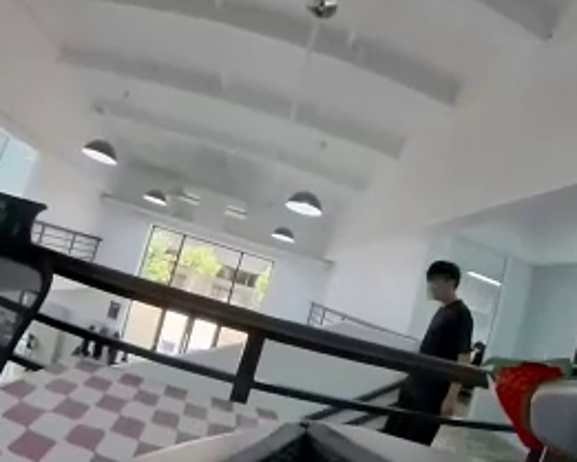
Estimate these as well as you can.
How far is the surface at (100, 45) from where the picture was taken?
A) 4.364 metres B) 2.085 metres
A) 4.364 metres
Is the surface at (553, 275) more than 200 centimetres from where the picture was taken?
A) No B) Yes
B) Yes
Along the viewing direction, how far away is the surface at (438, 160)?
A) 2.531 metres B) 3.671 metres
B) 3.671 metres
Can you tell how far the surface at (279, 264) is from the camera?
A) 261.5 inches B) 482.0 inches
A) 261.5 inches
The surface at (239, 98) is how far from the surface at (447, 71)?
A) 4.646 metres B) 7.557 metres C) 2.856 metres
C) 2.856 metres
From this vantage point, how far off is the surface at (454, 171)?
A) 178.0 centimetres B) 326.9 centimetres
B) 326.9 centimetres
